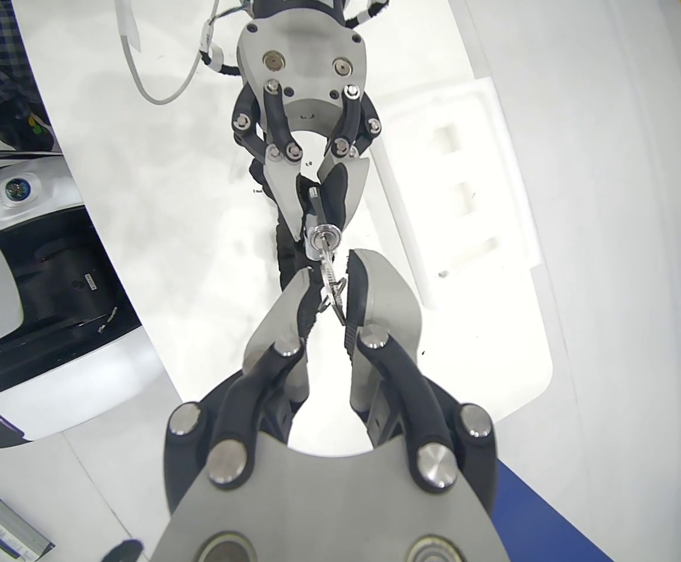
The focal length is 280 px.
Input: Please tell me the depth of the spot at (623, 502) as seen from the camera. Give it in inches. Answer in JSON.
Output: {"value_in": 61}
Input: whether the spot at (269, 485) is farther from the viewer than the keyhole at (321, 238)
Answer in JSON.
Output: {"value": false}
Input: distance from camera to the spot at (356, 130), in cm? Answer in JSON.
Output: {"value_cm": 16}
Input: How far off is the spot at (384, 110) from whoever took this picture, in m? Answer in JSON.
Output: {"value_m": 0.36}
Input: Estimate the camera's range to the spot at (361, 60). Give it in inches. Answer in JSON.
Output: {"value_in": 6}
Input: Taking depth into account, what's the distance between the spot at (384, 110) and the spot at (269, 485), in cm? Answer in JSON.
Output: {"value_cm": 42}
